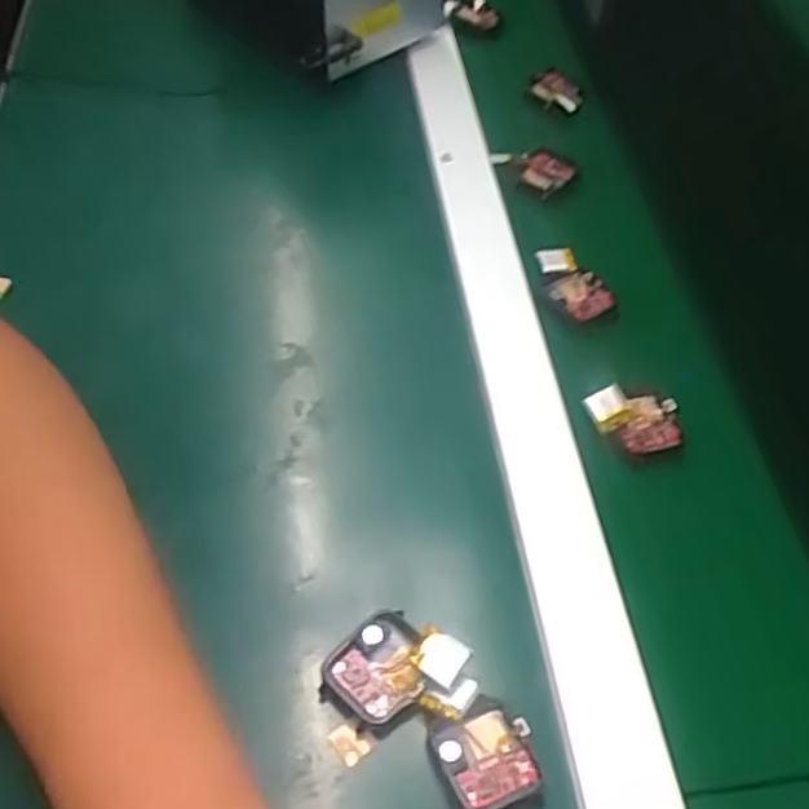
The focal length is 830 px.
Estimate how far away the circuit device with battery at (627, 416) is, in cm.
43.4
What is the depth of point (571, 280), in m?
0.48
